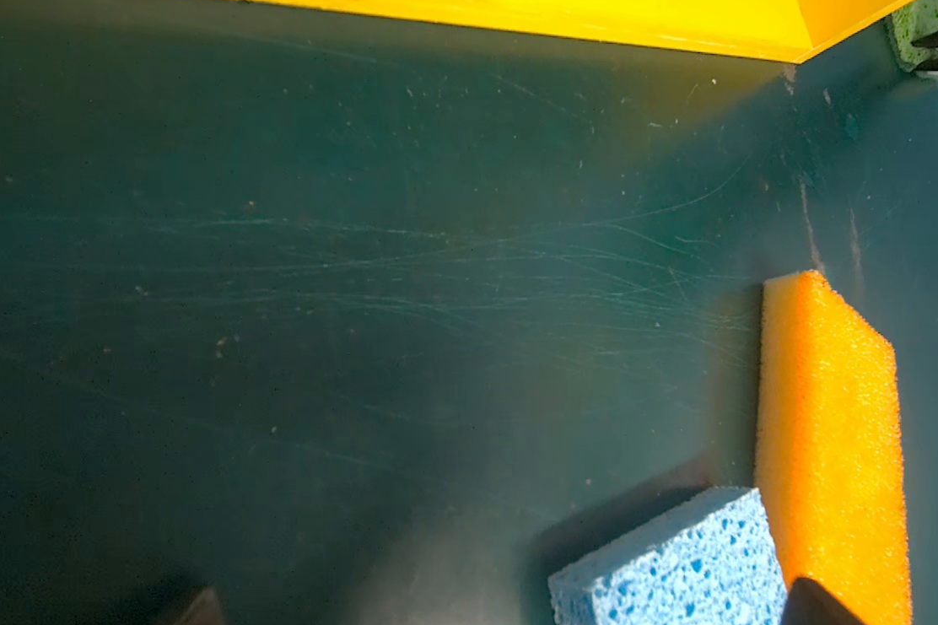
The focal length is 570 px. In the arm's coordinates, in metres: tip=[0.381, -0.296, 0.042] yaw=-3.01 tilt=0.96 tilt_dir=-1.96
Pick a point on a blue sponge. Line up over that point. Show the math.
Blue sponge: pixel (666, 605)
Spot straight below the gripper: (403, 582)
Error right in the image: about 0.064 m
Error up in the image: about -0.010 m
Image right, in the arm's axes = (cos(yaw), sin(yaw)) = (cos(-3.01), sin(-3.01)) = (-0.991, -0.131)
Image up, in the arm's axes = (-sin(yaw), cos(yaw)) = (0.131, -0.991)
Move = error right * image right + error up * image up = 0.064 * (-0.991, -0.131) + (-0.010) * (0.131, -0.991) = (-0.065, 0.002) m
New position = tip + move = (0.381, -0.296) + (-0.065, 0.002) = (0.316, -0.294) m
Distance to move = sqrt((-0.065)^2 + 0.002^2) = 0.065 m
Already lined up (within 0.02 m)? 0.065 >= 0.02, so no
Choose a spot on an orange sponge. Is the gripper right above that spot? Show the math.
Orange sponge: pixel (829, 465)
Spot straight below the gripper: (403, 582)
Error right in the image: about 0.148 m
Error up in the image: about 0.023 m
Image right, in the arm's axes = (cos(yaw), sin(yaw)) = (cos(-3.01), sin(-3.01)) = (-0.991, -0.131)
Image up, in the arm's axes = (-sin(yaw), cos(yaw)) = (0.131, -0.991)
Move = error right * image right + error up * image up = 0.148 * (-0.991, -0.131) + 0.023 * (0.131, -0.991) = (-0.144, -0.042) m
New position = tip + move = (0.381, -0.296) + (-0.144, -0.042) = (0.237, -0.338) m
Distance to move = sqrt((-0.144)^2 + (-0.042)^2) = 0.150 m
Lined up (within 0.02 m)? 0.150 >= 0.02, so no
